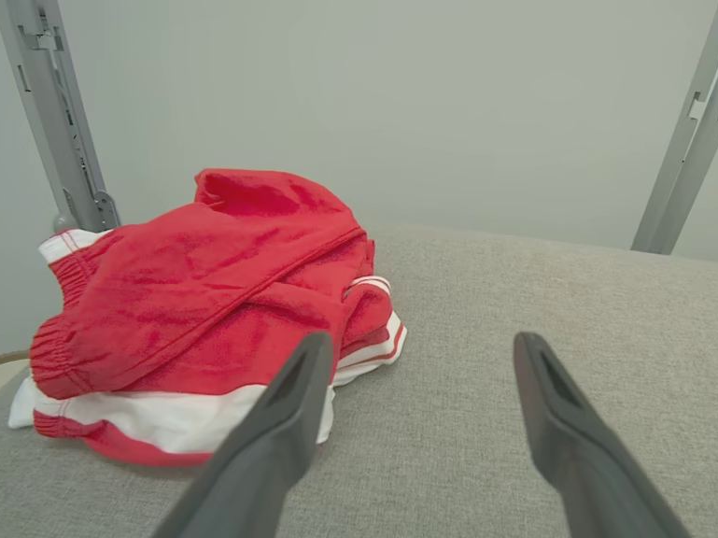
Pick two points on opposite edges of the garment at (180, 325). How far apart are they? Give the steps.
Physical size ≈ 23.2 cm
Endpoints: (18, 396), (372, 242)
Size in pixels = √((372 − 18)² + (396 − 242)²) = 386 px
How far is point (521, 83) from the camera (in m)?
0.683
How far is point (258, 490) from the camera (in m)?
0.069
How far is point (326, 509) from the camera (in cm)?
21.9
